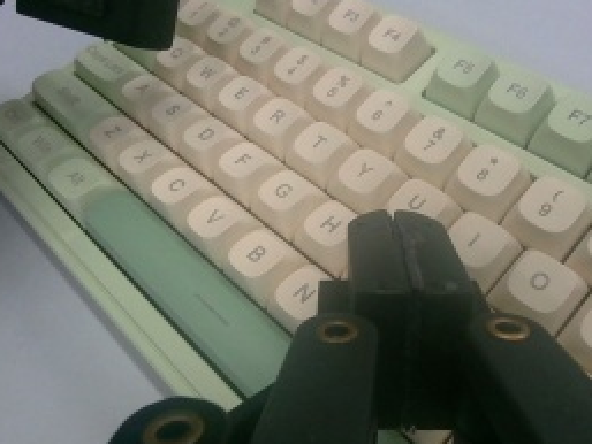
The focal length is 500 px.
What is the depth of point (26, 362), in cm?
15.6
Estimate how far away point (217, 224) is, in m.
0.139
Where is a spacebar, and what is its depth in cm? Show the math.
Position in the image: (222, 323)
Edge pixels: (161, 312), (210, 263)
Apparent span = sqrt((210 - 161)^2 + (312 - 263)^2) = 69 px
True span: about 1.8 cm
Distance = focal length * true span / apparent span = 500 * 1.8 / 69 = 13.0 cm
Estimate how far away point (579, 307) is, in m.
0.117
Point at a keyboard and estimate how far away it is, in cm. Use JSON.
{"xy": [190, 159], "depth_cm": 16.1}
